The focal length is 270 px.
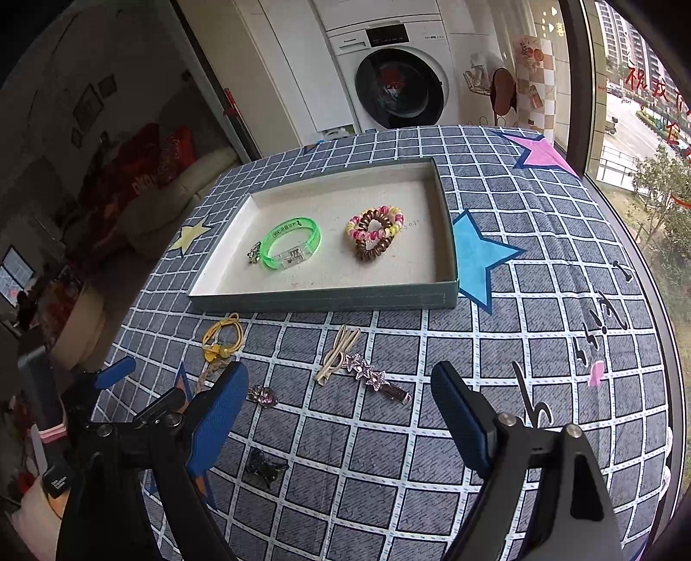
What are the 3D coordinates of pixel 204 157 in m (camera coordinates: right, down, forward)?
(-0.701, -0.722, 1.131)

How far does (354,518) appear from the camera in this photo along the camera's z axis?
0.136 meters

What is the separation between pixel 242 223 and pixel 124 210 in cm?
172.5

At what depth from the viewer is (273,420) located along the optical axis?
19.9 cm

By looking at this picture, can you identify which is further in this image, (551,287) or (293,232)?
(293,232)

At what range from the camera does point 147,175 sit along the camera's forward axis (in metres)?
1.575

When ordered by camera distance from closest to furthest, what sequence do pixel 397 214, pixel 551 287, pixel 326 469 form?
1. pixel 326 469
2. pixel 551 287
3. pixel 397 214

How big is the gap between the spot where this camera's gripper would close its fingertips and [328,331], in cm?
10.5

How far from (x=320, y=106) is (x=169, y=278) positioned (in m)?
1.369

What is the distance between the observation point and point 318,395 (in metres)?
0.202

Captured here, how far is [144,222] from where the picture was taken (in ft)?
4.086

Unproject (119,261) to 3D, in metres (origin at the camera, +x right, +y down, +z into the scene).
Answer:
(-2.220, -0.336, 2.007)

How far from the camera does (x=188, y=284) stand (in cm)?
35.8

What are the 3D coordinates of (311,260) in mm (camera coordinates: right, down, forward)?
(-30, -39, 293)

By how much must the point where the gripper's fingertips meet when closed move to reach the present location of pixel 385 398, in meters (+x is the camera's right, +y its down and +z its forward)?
(0.034, 0.040, 0.055)

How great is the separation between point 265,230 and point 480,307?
0.970 feet

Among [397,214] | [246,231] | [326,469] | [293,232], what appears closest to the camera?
[326,469]

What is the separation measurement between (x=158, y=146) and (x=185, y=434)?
2269mm

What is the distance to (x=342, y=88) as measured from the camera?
3.709 feet

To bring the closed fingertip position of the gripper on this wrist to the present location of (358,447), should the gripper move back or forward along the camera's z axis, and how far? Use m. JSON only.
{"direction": "forward", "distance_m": 0.039}

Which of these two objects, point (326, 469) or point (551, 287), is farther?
point (551, 287)

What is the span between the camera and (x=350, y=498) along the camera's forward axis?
14.6 centimetres

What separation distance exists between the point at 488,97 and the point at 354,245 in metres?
1.316

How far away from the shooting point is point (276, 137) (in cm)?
112.0

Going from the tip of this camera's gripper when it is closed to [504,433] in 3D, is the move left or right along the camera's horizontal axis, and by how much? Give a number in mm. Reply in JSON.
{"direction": "right", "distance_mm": 50}

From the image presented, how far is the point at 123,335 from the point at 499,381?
534mm

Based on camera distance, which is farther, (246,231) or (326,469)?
(246,231)
